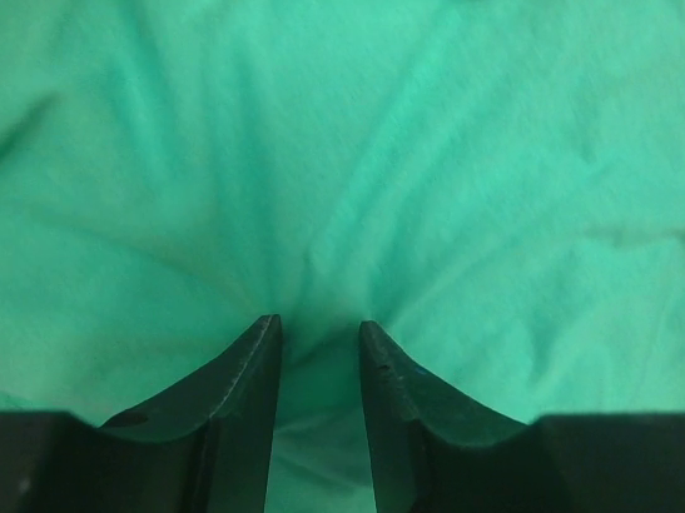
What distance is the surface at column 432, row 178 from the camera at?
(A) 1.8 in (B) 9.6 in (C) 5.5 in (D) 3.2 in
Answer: (C)
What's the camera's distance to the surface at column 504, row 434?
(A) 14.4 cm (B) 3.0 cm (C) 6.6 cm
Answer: (C)
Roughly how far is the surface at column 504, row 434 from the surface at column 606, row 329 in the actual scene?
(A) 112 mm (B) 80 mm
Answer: (A)
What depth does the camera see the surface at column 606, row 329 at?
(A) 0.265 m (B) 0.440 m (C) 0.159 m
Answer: (C)
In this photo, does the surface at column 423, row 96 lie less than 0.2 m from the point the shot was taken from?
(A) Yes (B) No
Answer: (A)
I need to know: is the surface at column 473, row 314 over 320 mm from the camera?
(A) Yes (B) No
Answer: (B)
